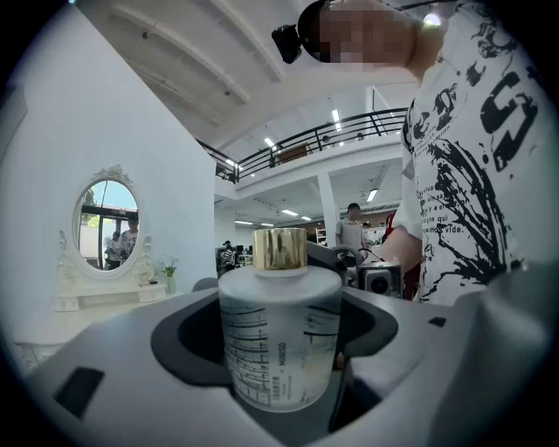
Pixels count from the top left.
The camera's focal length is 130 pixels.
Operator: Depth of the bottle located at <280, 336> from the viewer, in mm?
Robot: 61 mm.
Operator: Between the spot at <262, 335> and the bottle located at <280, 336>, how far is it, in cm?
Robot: 1.1 cm.
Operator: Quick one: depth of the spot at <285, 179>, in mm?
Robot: 3231 mm.
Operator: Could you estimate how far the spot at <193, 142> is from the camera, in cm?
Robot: 112.0 cm.
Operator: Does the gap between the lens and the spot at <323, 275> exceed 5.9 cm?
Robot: Yep.
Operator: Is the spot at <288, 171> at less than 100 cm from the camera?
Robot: Nope.
